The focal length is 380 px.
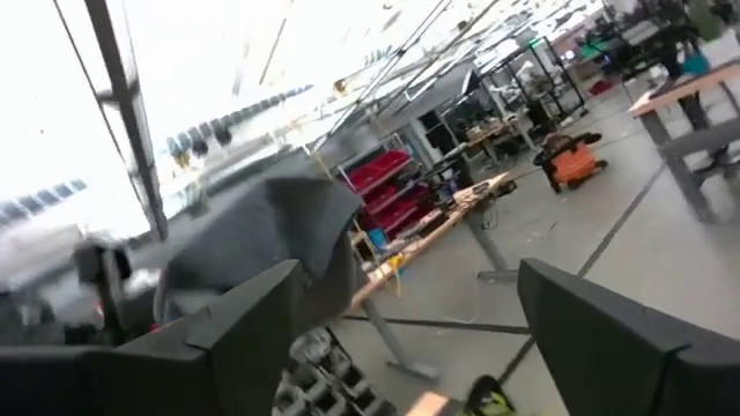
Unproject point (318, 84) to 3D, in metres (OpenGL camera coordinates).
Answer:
(-0.730, 1.744, -5.130)

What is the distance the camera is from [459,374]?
2.382 m

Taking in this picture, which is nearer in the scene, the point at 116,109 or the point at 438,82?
the point at 116,109

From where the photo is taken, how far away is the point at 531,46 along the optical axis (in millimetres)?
5699

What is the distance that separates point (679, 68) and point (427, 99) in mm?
3950

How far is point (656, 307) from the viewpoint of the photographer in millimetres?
1882

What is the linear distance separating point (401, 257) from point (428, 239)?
9.91 inches

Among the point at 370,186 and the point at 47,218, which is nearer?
the point at 47,218

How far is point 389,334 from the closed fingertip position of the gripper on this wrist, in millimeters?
2791

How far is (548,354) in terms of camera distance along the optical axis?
0.091m

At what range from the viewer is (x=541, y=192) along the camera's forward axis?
4.597 meters

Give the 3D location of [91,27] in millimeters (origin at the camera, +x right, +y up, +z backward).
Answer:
(-1150, 758, -1515)

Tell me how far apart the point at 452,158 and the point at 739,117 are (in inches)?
158.58

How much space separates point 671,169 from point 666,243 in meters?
0.461

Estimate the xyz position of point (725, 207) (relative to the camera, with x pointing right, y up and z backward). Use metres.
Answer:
(2.184, 0.025, -2.274)

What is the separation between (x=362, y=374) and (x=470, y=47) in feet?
16.506

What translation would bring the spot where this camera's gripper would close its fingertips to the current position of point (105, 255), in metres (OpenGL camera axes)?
(-0.237, -0.019, -0.205)

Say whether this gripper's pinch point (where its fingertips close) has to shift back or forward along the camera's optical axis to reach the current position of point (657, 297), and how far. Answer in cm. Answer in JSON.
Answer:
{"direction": "forward", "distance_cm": 183.8}

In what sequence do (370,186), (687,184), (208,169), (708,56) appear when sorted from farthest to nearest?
(370,186), (208,169), (687,184), (708,56)

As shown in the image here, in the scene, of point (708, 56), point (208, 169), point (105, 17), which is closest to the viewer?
point (105, 17)

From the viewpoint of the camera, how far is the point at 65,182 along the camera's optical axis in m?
3.830

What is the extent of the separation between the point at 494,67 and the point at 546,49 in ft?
2.705

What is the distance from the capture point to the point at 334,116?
17.898 feet

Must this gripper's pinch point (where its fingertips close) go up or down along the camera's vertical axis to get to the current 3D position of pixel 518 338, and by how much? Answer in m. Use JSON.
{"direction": "down", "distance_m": 0.790}

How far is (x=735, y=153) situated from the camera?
213.8 cm

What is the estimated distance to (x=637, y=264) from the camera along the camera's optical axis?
7.509ft
